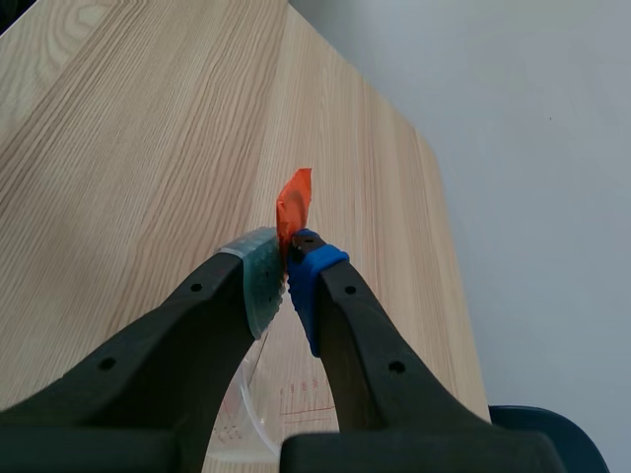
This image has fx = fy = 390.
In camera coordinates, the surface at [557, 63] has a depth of 32.0 in.
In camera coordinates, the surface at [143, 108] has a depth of 12.1 in.
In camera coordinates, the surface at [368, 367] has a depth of 2.6 in.
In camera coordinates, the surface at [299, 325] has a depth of 13.0 in.
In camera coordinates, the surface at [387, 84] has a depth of 40.6 in.
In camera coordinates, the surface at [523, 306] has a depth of 37.4 in.
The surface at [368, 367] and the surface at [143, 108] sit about 12.3 in from each other.
